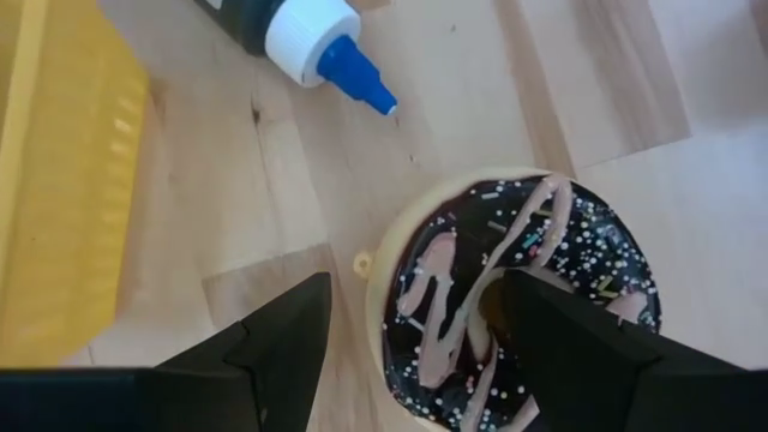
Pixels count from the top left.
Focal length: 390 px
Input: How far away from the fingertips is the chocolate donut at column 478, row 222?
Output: About 0.024 m.
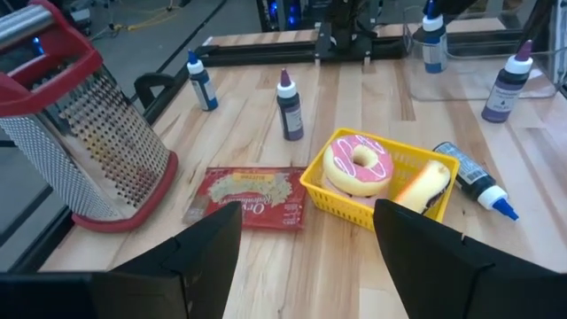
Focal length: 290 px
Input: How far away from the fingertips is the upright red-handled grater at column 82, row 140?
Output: About 0.308 m.
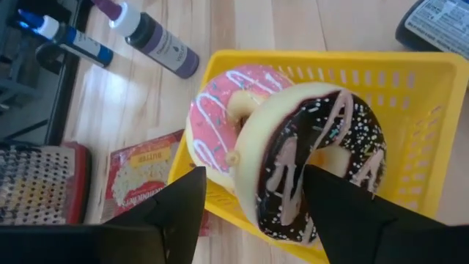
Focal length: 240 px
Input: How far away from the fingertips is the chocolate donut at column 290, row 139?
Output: About 0.024 m.
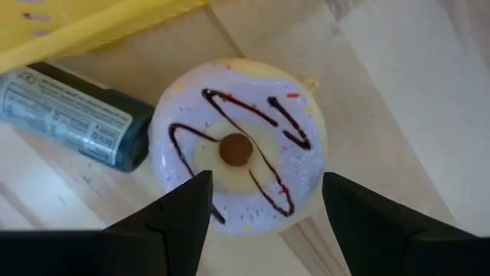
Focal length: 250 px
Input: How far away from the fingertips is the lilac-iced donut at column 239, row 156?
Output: About 0.017 m.
